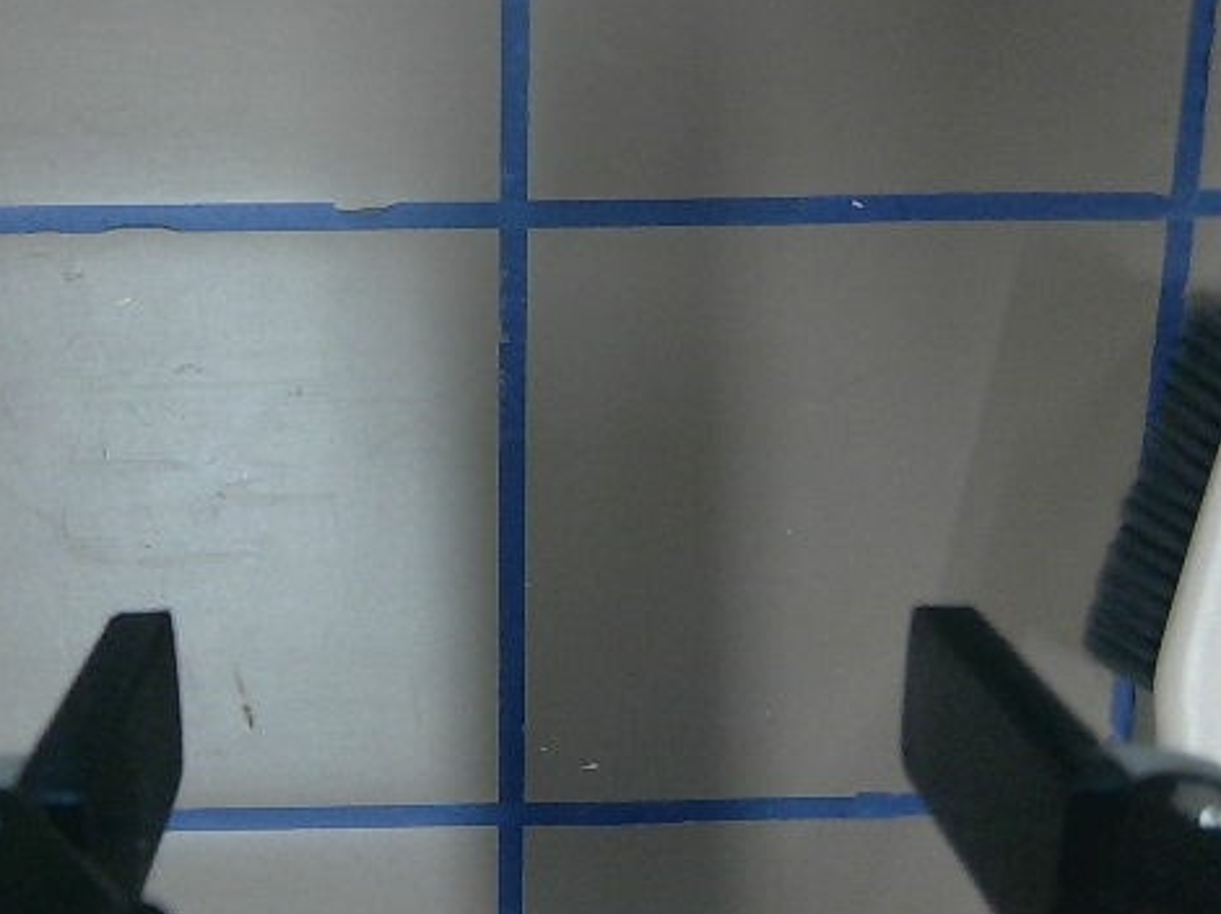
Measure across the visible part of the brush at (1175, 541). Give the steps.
Physical size ≈ 14.0 cm
Edges: (1175, 354), (1175, 749)
Size in pixels = 749 - 354 = 395 px
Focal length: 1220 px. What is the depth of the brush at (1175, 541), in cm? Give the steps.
Depth = focal length · physical size / size in pixels = 1220 · 14.0 / 395 = 43.2 cm
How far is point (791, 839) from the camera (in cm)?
48.2
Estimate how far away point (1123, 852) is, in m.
0.094
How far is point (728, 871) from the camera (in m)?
0.485
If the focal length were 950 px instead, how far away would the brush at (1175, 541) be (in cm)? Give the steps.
Depth = focal length · physical size / size in pixels = 950 · 14.0 / 395 = 33.7 cm
